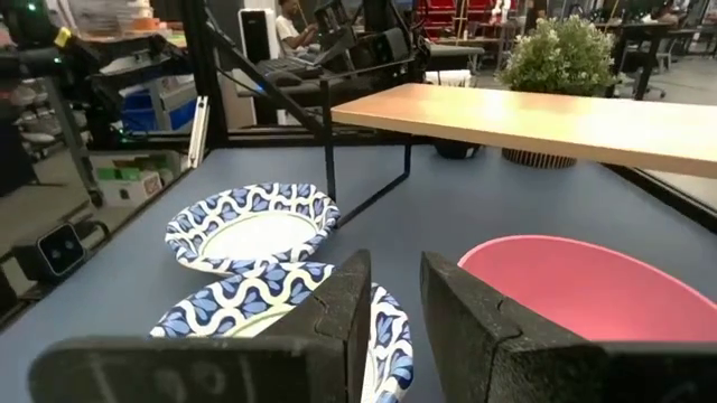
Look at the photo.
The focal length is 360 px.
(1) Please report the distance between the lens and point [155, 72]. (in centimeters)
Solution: Roughly 82.6 centimeters.
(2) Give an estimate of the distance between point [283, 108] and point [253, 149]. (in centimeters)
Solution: Roughly 10.6 centimeters.
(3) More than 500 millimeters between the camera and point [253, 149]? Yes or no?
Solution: Yes.
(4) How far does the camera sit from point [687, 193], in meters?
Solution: Roughly 0.457 meters.
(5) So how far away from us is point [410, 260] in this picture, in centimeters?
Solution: Roughly 39.0 centimeters.
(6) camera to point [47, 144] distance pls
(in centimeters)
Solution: Roughly 294.8 centimeters.
